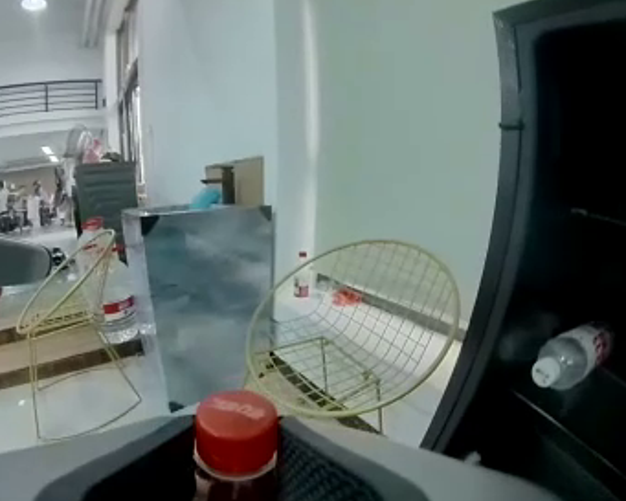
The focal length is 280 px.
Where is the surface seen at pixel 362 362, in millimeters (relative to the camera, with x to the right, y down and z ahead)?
(173, 360, 893)

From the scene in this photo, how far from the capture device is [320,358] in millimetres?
1037

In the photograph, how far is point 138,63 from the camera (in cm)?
245.2

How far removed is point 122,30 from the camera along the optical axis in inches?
173.94

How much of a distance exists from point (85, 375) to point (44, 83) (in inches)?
292.23

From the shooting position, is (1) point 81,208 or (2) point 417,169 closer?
(2) point 417,169

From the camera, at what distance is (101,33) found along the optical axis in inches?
176.52

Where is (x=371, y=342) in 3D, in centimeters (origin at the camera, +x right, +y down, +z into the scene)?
(20.8, 30.6, 94.3)

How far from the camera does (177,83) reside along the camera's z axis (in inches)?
69.27

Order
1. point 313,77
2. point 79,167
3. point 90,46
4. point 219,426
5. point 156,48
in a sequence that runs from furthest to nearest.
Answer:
1. point 90,46
2. point 156,48
3. point 79,167
4. point 313,77
5. point 219,426

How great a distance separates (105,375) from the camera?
1047 millimetres

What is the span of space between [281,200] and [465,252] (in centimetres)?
68.5

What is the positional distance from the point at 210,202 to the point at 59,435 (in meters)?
1.232

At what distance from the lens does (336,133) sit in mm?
1163

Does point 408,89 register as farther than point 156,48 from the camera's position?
No

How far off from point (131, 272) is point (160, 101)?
179.0cm

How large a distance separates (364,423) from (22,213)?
7.068 m

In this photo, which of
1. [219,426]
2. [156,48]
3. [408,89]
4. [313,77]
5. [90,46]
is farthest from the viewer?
[90,46]

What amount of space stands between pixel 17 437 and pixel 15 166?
23.199ft

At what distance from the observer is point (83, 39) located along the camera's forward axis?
438.3 centimetres

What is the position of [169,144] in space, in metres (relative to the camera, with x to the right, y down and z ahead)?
(-1.110, -0.897, 2.010)

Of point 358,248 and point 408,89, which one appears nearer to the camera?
point 408,89

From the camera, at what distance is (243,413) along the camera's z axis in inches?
3.53
